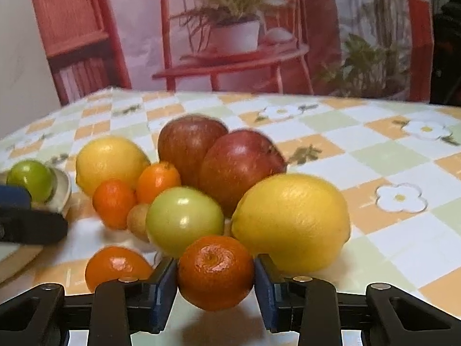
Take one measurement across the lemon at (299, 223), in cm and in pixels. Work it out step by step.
Real size ≈ 5.9 cm
Edges: (246, 192), (341, 248)
Apparent size = √((341 - 246)² + (248 - 192)²) = 110 px
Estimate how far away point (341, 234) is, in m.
0.171
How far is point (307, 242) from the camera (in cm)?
16.9
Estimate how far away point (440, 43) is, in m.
1.064
